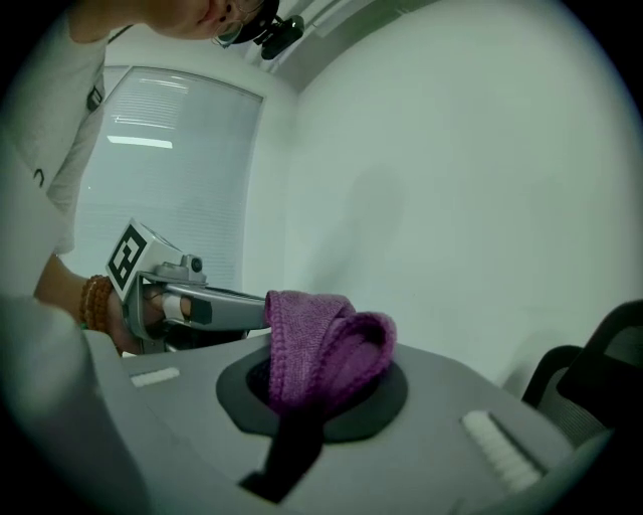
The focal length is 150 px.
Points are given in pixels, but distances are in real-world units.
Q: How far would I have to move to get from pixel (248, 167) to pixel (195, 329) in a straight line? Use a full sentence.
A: The 3D distance between pixel (248, 167) and pixel (195, 329) comes to 103.6 cm.
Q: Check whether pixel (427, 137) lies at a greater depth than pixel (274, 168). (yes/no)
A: no
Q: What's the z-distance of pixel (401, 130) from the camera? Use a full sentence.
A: The distance from the camera to pixel (401, 130) is 31.1 cm.
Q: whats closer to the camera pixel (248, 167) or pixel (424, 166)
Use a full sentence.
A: Of pixel (248, 167) and pixel (424, 166), the camera is closer to pixel (424, 166).
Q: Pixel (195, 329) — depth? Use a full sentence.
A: Along the camera's viewing axis, pixel (195, 329) is 9.8 cm out.
